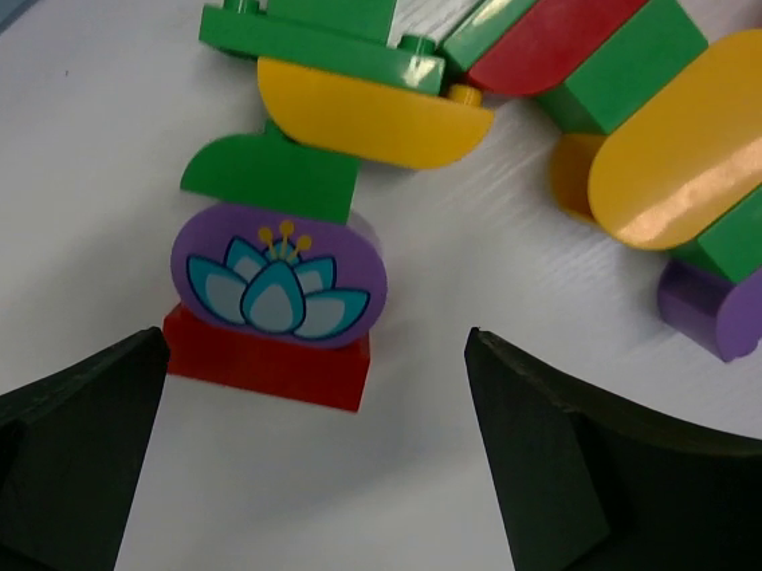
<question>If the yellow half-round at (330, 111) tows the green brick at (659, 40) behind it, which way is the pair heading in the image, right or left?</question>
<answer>Left</answer>
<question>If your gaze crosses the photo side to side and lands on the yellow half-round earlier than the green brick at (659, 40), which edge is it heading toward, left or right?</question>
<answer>Right</answer>
